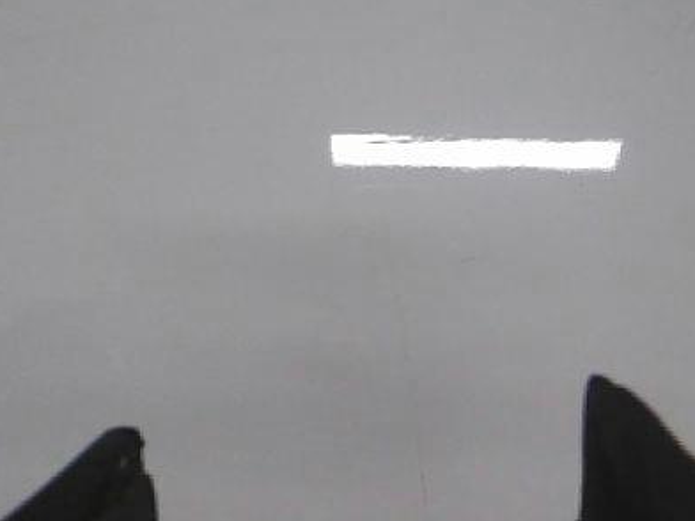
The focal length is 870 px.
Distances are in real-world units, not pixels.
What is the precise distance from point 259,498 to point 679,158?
0.739 ft

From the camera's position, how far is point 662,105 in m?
0.352

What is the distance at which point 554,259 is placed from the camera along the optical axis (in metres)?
0.358

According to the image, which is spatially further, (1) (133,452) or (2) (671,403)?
(2) (671,403)

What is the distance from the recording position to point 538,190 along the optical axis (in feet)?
1.170

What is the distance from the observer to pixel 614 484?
0.338 ft

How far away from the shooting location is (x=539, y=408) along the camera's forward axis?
1.192ft

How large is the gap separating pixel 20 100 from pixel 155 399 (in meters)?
0.138

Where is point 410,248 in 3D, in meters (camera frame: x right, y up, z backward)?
(0.026, 0.005, -0.361)

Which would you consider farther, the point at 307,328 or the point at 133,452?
the point at 307,328

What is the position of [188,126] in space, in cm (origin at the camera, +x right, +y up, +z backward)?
(-6.6, 5.6, -36.4)

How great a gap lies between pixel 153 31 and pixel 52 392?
160 mm

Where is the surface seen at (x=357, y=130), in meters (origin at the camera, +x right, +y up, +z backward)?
(0.004, 0.054, -0.359)

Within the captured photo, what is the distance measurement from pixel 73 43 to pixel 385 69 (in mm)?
130

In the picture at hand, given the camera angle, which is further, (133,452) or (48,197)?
(48,197)

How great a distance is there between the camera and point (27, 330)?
37.7cm

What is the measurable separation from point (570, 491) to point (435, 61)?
0.187 m

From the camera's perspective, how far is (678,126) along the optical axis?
35.2 cm

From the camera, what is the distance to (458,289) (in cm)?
36.2

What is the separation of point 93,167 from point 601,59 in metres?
0.215

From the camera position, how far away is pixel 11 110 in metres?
0.369
